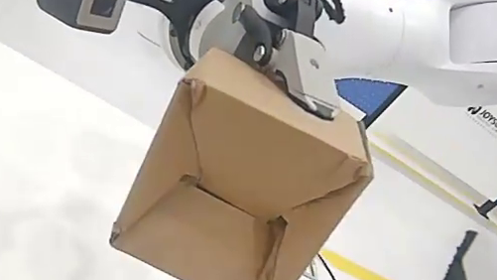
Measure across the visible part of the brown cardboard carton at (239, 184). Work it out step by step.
True size ≈ 7.7 cm
Endpoints: (152, 141), (333, 231)
Size in pixels = √((333 − 152)² + (231 − 141)²) = 202 px
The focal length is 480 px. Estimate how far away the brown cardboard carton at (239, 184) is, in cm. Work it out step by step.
Distance from the camera = focal length × true size ÷ size in pixels = 480 × 7.7 ÷ 202 = 18.3 cm
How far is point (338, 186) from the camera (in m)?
0.17
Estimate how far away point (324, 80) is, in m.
0.21
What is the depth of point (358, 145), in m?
0.18
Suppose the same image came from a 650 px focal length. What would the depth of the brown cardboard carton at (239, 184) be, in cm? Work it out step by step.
Distance from the camera = focal length × true size ÷ size in pixels = 650 × 7.7 ÷ 202 = 24.8 cm
